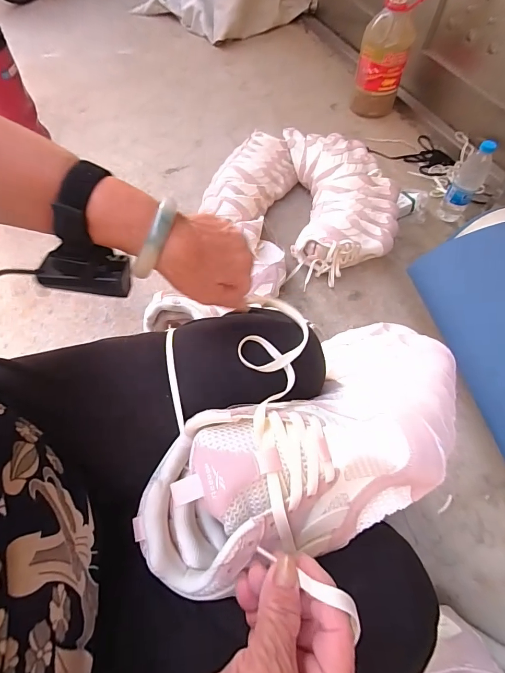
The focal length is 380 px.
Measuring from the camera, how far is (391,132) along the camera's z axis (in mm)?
1230

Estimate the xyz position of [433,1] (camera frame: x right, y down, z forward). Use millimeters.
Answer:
(554, -1032, 1122)

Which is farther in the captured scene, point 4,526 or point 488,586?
point 488,586

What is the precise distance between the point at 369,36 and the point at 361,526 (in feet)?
4.299

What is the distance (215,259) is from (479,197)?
1.084 metres

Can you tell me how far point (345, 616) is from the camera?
218 millimetres

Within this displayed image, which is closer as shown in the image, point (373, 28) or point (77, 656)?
point (77, 656)

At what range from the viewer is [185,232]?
278 millimetres

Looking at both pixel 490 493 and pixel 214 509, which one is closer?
pixel 214 509

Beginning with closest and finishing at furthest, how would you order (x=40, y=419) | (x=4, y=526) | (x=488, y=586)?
(x=4, y=526), (x=40, y=419), (x=488, y=586)

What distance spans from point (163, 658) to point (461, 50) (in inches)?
57.76

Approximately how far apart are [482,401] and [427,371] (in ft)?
1.370

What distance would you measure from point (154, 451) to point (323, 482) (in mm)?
132

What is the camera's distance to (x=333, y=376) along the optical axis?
407 mm

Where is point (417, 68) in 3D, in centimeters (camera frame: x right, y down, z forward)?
(56.8, -93.0, 127.8)

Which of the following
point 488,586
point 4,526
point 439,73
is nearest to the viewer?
point 4,526

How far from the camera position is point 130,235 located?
0.867 ft

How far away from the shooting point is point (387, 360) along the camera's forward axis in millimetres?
406

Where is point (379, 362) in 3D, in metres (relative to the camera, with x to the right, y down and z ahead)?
(0.133, 0.025, 0.408)

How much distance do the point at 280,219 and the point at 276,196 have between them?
6.4cm

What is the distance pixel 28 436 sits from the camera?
272 mm

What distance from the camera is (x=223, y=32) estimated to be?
4.752ft

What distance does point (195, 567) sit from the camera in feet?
0.923
